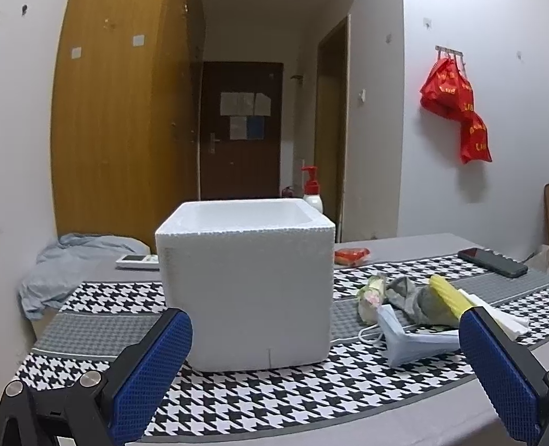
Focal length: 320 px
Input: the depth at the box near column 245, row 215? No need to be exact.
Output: 0.5 meters
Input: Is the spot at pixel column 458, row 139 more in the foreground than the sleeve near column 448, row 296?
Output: no
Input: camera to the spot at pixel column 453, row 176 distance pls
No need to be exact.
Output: 1.6 meters
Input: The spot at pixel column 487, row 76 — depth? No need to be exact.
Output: 1.5 meters
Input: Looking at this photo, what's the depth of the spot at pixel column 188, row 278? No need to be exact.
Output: 0.3 meters
